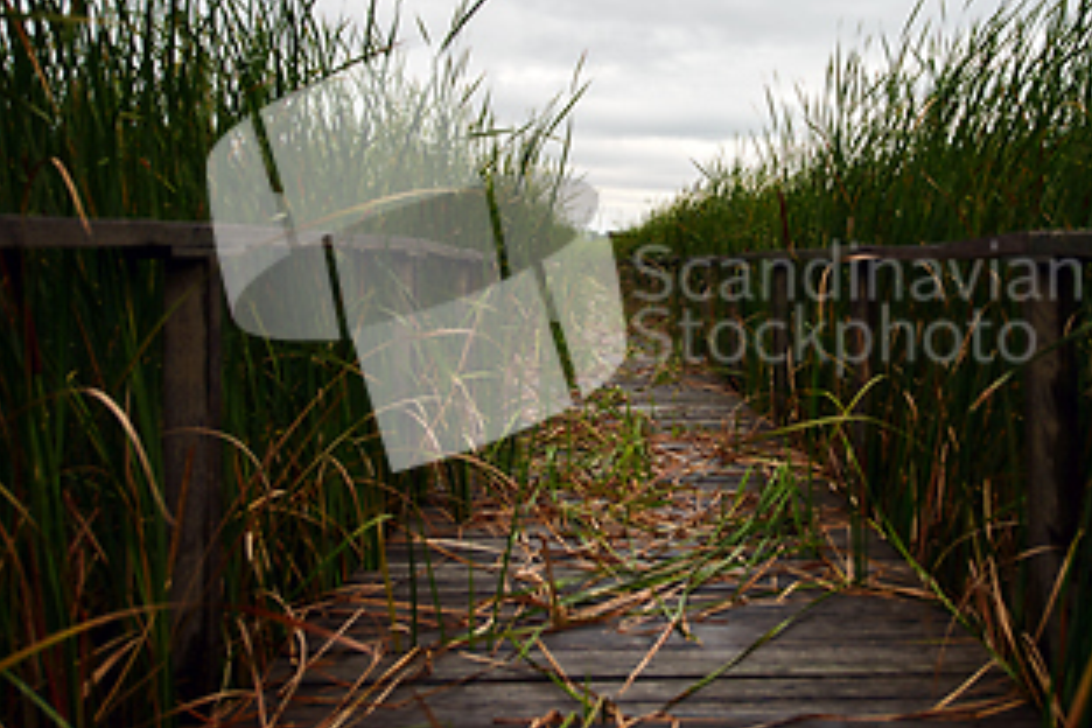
Operator: Quick check: the weathered wood plank at [194, 470] wider than 6 centimeters? Answer yes or no.
Robot: Yes.
Operator: How much length does the weathered wood plank at [194, 470] have?
Robot: Approx. 80 centimeters.
